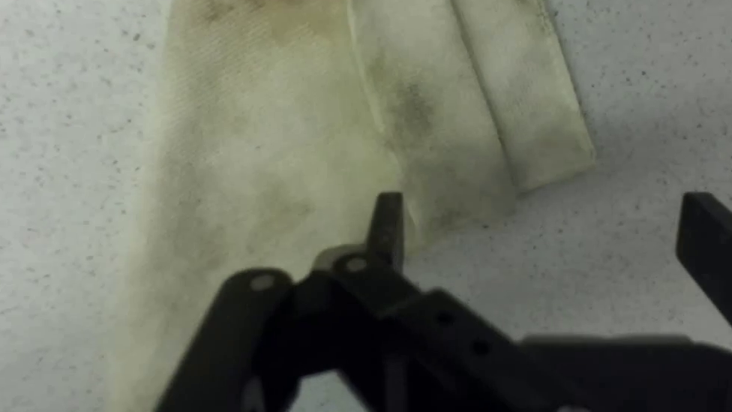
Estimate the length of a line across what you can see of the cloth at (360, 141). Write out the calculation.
Physical span ≈ 19.8 cm
Edges: (151, 141), (589, 141)
Apparent span = 589 - 151 = 438 px
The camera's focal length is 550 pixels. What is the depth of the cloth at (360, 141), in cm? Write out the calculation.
Distance = focal length × physical span / apparent span = 550 × 19.8 / 438 = 24.9 cm
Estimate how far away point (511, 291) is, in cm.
29.5
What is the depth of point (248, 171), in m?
0.245
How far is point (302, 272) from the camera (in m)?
0.269
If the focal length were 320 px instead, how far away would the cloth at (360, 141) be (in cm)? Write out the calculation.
Distance = focal length × physical span / apparent span = 320 × 19.8 / 438 = 14.5 cm
